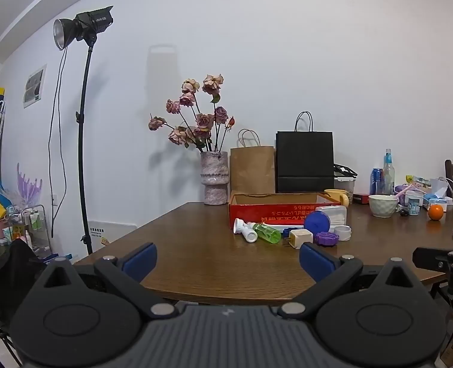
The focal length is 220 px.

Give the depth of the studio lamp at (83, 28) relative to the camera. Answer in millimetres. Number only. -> 712
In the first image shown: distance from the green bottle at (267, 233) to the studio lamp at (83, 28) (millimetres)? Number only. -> 1186
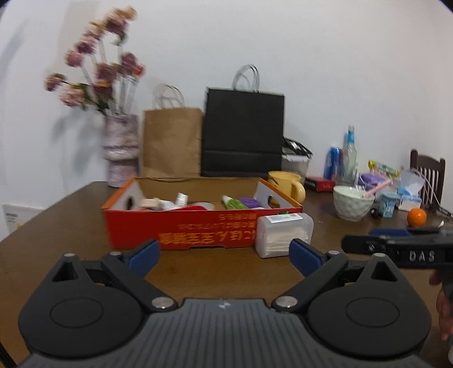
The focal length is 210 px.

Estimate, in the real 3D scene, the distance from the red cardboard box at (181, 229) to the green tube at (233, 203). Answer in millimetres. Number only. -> 194
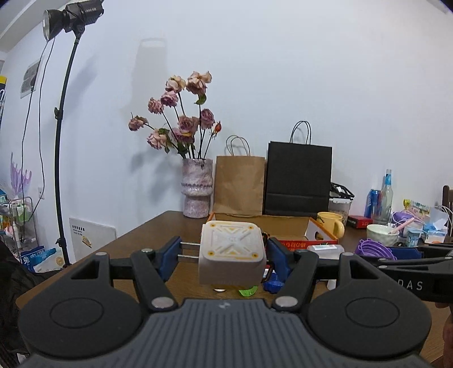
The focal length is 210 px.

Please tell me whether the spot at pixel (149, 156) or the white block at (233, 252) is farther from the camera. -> spot at pixel (149, 156)
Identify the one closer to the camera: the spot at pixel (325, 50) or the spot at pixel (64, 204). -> spot at pixel (325, 50)
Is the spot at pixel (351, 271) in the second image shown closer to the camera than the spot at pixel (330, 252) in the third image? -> yes
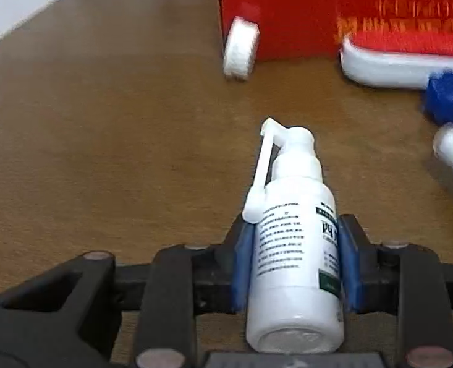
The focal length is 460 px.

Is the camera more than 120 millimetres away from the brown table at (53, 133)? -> yes
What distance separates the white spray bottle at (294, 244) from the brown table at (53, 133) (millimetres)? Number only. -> 212
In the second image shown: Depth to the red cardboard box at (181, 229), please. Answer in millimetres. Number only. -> 310
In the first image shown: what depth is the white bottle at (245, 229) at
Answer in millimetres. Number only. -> 528
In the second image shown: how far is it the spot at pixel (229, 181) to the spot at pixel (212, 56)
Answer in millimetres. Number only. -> 474
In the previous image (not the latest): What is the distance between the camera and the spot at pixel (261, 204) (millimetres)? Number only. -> 823
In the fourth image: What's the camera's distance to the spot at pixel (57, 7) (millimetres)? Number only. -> 529
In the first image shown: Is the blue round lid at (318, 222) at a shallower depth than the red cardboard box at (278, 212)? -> yes
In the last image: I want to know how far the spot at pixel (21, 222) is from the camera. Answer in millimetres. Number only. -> 223
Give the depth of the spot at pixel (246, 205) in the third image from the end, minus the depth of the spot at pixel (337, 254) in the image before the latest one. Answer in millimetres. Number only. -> 89
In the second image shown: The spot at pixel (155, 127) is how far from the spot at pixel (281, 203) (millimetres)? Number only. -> 484
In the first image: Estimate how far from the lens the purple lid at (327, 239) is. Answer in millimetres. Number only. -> 442
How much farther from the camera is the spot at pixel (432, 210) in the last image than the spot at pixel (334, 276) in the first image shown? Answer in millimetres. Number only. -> 130
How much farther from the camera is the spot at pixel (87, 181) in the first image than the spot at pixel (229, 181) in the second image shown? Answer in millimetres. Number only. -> 713
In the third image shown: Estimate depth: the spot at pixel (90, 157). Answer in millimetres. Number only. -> 1028
